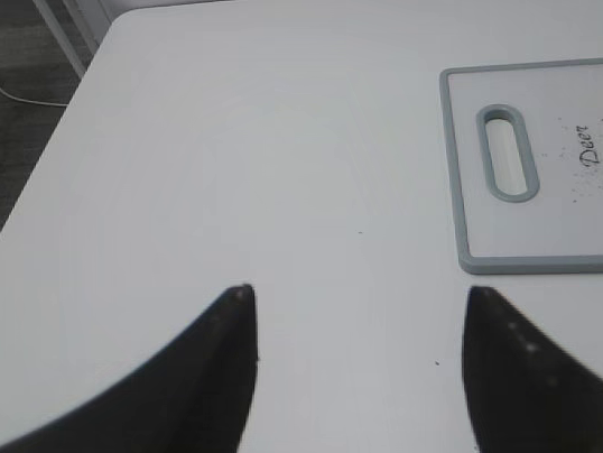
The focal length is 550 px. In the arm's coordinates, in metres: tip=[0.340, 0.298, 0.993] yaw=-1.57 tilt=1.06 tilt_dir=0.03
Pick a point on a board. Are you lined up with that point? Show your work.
Board: pixel (571, 261)
Spot straight below the gripper: below the image
Error right in the image ≈ 0.137 m
Error up in the image ≈ 0.155 m
Image right, in the arm's axes = (cos(yaw), sin(yaw)) = (cos(-1.57), sin(-1.57)) = (0.001, -1.000)
Image up, in the arm's axes = (-sin(yaw), cos(yaw)) = (1.000, 0.001)
Move = error right · image right + error up · image up = 0.137 · (0.001, -1.000) + 0.155 · (1.000, 0.001) = (0.155, -0.137) m
Goal = tip + move = (0.340, 0.298) + (0.155, -0.137) = (0.495, 0.161) m
Length of the move = √(0.155² + (-0.137)²) = 0.207 m
Lined up (within 0.02 m)? 0.207 ≥ 0.02, so no
